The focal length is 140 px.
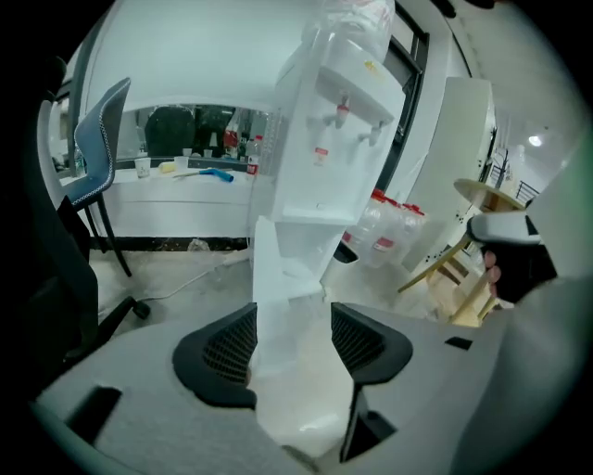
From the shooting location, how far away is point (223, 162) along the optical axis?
0.722 meters

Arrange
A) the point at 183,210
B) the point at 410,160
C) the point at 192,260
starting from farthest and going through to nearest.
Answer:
the point at 410,160, the point at 192,260, the point at 183,210

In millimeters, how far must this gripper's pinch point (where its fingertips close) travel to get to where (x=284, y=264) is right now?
512

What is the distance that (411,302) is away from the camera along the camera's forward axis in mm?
727

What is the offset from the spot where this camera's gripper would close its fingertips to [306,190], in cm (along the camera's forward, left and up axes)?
(22.6, -1.7, 16.3)

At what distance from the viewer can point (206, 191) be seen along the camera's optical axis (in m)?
0.533

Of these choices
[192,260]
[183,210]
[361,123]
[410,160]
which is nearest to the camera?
[361,123]

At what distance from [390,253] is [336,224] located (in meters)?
0.789

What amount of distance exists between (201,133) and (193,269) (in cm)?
115.3

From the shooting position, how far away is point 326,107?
0.228 m

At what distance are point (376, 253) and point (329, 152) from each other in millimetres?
822

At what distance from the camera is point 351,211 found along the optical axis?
1.384ft

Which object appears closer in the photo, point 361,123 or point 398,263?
point 361,123

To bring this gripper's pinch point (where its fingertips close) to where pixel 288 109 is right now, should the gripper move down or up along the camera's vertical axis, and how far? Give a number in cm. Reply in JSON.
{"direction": "up", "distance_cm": 30.0}

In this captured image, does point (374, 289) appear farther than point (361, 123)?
Yes

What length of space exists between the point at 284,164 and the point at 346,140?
6.90 inches

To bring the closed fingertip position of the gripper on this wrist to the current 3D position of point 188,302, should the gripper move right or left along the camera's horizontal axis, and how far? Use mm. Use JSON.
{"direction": "left", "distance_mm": 436}

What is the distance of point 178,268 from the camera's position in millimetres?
539

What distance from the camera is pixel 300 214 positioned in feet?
1.127

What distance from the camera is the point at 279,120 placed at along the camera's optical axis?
0.265m

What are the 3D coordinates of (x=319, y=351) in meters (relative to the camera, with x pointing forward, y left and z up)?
(0.437, -0.087, -0.442)

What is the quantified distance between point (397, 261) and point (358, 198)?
0.956 metres

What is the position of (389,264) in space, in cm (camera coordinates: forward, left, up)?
(100.6, -76.4, -24.6)

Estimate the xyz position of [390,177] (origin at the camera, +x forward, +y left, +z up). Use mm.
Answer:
(1162, -925, 561)

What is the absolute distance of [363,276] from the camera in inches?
32.47

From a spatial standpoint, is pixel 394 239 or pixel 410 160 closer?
pixel 394 239

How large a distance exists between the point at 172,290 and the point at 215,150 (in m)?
1.190
